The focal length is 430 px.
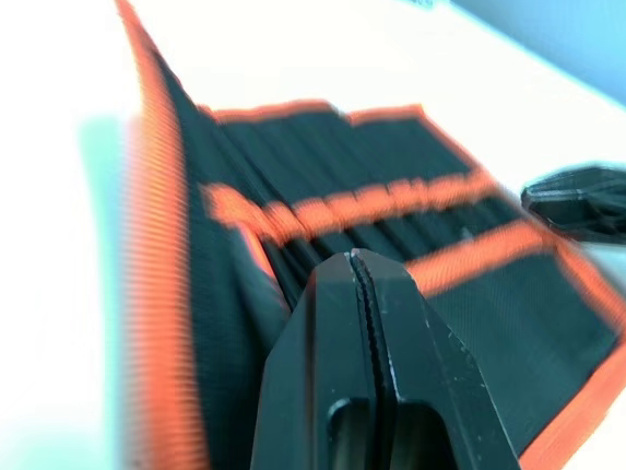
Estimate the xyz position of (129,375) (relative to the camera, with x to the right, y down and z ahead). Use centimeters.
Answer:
(-3.6, 2.8, 8.5)

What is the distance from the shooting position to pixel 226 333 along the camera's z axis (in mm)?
88

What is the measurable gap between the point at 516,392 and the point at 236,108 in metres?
0.135

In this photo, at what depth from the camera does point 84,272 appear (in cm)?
10.0

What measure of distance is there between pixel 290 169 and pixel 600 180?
4.98 inches

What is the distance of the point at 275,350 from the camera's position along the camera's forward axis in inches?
2.63

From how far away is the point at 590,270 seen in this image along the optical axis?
0.594 ft

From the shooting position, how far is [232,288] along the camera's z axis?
0.097 meters

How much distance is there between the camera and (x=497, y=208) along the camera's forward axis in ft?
0.611

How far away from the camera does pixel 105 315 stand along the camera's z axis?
0.094 m

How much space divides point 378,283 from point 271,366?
2.3cm

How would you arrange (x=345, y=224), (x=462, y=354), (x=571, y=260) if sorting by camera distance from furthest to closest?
1. (x=571, y=260)
2. (x=345, y=224)
3. (x=462, y=354)

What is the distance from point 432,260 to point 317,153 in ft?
0.188

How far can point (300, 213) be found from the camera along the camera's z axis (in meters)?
0.128

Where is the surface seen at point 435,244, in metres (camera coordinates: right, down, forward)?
(0.041, 0.003, 0.145)

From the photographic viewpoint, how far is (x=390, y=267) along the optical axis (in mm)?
80

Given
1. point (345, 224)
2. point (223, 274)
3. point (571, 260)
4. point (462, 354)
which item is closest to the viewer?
point (462, 354)

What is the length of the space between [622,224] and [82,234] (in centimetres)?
18.9

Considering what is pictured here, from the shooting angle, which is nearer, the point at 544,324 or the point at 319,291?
the point at 319,291

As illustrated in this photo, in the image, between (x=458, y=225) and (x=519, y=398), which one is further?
(x=458, y=225)

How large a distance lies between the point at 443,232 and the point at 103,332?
11.1 centimetres

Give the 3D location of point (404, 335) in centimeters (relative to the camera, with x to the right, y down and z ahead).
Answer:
(1.4, 1.5, 6.4)
